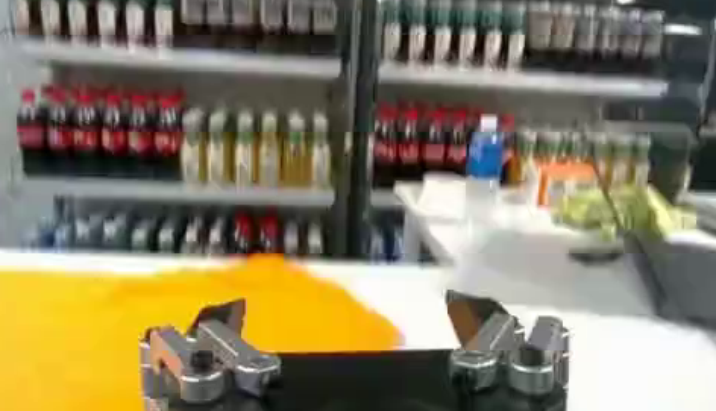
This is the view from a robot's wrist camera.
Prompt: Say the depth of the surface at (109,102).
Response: 1340 mm

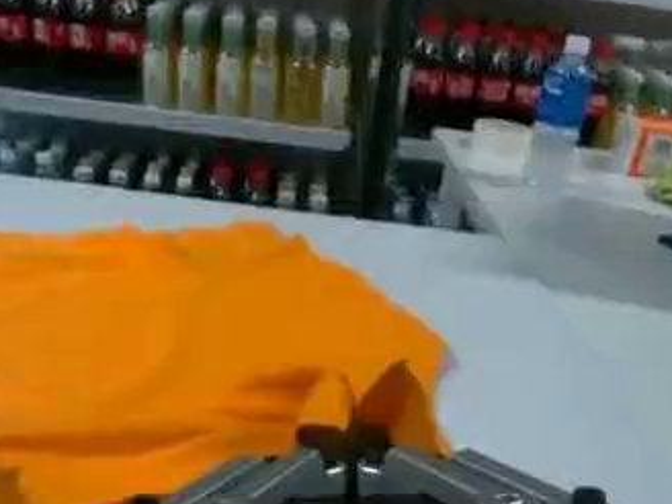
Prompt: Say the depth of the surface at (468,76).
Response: 1414 mm

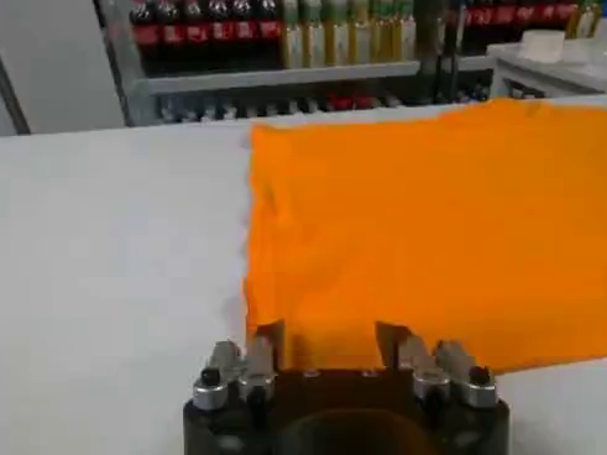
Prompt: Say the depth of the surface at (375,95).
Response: 1496 mm

